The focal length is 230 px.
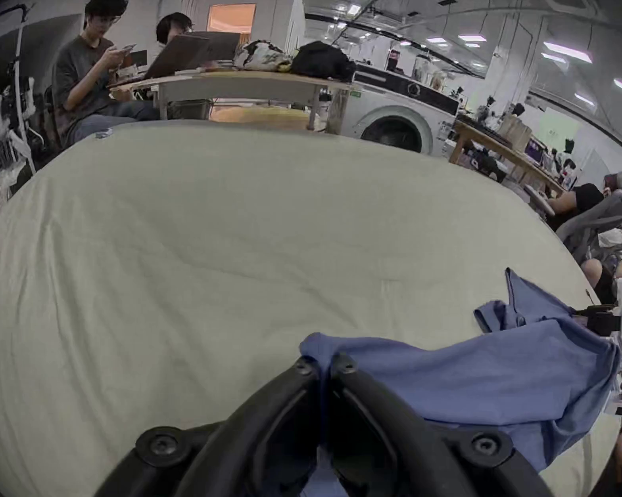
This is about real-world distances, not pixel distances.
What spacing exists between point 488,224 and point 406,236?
0.32 metres

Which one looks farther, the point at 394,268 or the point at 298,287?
the point at 394,268

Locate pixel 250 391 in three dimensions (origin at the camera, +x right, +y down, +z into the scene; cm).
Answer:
(-4.9, 11.3, 15.3)

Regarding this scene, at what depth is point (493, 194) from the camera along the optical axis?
2.160 feet

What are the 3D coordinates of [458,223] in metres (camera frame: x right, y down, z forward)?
(0.311, -0.054, 0.409)

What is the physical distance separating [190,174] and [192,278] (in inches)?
9.58

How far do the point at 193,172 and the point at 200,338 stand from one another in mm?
322

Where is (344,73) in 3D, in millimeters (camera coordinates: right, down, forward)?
(139, -767, 789)

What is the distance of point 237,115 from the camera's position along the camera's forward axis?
1180 millimetres

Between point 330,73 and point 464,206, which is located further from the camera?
point 330,73

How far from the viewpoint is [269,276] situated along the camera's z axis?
0.778 feet

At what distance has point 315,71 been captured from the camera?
2.389 feet

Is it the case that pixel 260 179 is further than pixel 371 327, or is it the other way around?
pixel 260 179

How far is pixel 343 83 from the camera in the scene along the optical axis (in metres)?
0.75

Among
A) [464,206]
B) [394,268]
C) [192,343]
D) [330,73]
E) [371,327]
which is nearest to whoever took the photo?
[192,343]

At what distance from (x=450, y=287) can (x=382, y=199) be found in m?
0.21

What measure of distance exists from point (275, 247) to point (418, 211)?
0.976 ft

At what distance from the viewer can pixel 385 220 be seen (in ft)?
1.17

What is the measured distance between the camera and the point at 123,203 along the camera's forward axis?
28.0 centimetres

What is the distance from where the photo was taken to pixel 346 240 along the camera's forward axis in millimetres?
300

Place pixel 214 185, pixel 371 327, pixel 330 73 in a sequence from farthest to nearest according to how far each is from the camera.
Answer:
pixel 330 73, pixel 214 185, pixel 371 327

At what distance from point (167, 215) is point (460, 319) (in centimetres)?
41.3

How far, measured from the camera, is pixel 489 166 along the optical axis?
2912 millimetres
